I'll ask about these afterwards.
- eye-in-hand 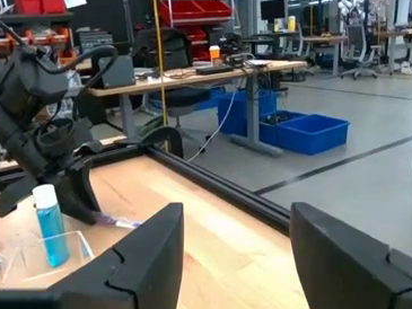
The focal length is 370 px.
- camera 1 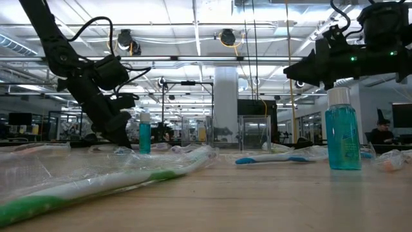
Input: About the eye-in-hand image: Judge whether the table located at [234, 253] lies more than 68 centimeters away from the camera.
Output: no
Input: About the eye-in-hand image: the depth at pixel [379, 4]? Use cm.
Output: Approximately 564 centimeters.
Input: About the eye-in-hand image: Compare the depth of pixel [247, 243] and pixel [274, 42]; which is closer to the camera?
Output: It looks like pixel [247, 243] is nearer.
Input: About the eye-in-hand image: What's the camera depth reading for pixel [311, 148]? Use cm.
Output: About 300 centimeters.
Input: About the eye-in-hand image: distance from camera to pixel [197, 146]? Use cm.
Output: Depth: 334 centimeters.
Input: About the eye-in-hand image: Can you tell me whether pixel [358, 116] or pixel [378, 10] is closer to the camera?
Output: Pixel [358, 116], by the look of it.
